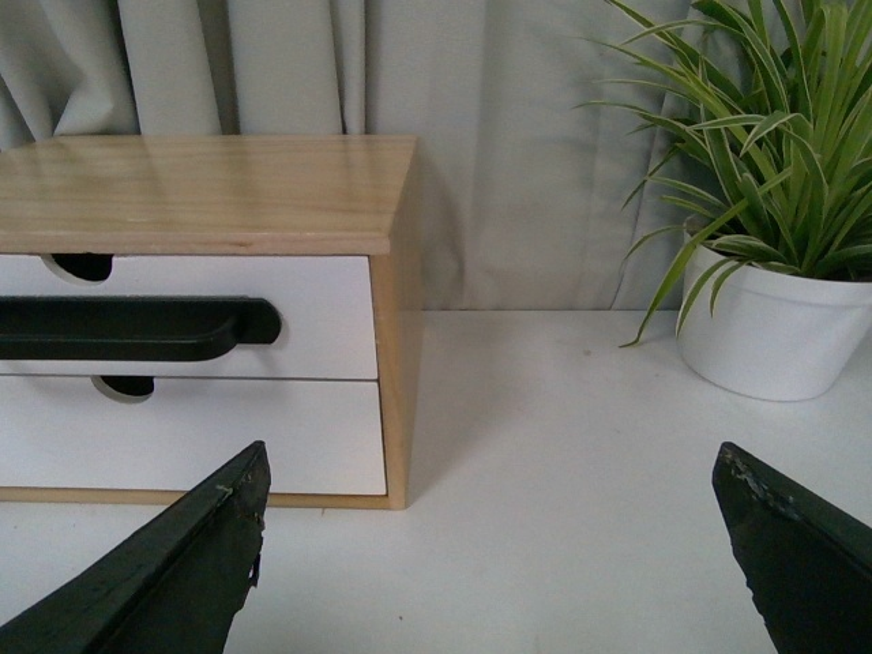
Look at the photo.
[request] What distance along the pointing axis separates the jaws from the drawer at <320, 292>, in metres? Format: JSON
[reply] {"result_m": 0.191}
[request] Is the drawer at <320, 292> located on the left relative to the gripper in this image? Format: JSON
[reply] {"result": true}
